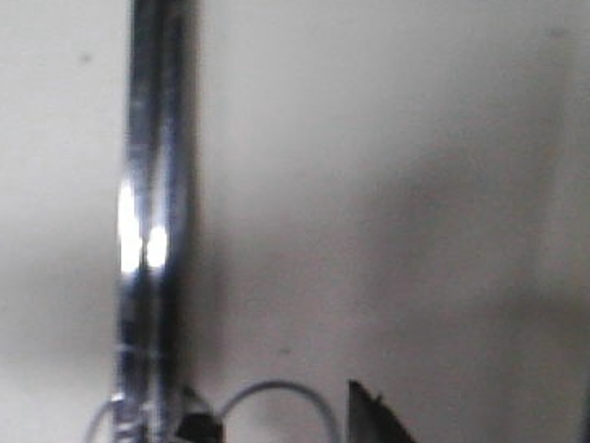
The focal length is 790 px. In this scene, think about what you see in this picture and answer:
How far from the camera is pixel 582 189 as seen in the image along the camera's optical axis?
0.449 feet

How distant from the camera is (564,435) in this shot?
0.482 ft

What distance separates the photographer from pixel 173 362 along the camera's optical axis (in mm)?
141

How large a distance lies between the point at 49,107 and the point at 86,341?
0.042m

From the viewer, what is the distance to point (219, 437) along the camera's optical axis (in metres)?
0.107

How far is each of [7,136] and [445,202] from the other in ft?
0.245

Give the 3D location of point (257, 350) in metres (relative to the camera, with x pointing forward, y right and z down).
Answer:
(0.142, -0.007, 0.023)

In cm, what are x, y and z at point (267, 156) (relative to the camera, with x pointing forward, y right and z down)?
(13.5, -0.5, -1.1)

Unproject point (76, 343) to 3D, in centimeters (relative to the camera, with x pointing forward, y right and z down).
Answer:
(14.2, -3.9, 2.2)

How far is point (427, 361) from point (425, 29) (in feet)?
0.188

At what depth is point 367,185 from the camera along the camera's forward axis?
13.6 cm

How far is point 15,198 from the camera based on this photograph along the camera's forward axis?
13.6cm

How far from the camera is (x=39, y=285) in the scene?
139 mm

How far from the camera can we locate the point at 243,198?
136 millimetres

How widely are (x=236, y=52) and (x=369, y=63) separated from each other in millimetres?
22

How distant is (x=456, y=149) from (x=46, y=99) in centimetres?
6.9

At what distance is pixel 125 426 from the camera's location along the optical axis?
143mm

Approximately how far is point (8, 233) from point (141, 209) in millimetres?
24
